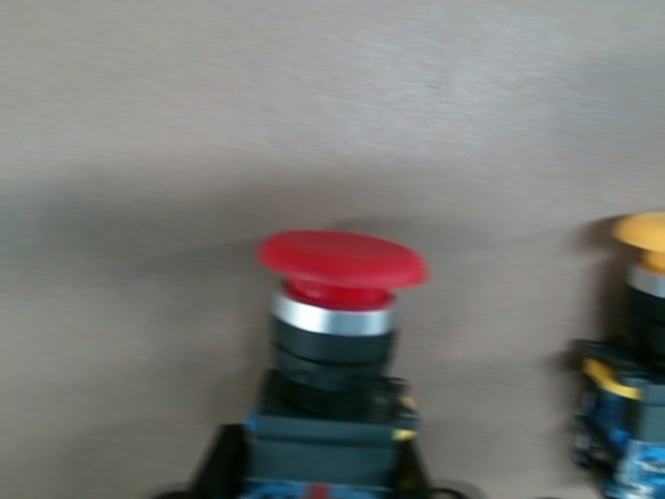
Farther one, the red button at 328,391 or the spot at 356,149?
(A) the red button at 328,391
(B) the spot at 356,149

B

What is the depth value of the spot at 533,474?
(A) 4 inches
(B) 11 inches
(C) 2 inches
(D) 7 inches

D

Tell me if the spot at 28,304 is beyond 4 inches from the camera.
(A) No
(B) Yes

B

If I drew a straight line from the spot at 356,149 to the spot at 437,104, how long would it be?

1 inch

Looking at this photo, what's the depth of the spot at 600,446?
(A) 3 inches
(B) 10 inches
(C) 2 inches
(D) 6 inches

D

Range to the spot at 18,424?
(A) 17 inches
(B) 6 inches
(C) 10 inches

B

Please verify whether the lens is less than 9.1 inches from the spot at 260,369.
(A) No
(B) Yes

B

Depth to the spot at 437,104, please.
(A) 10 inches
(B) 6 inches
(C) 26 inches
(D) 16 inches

B

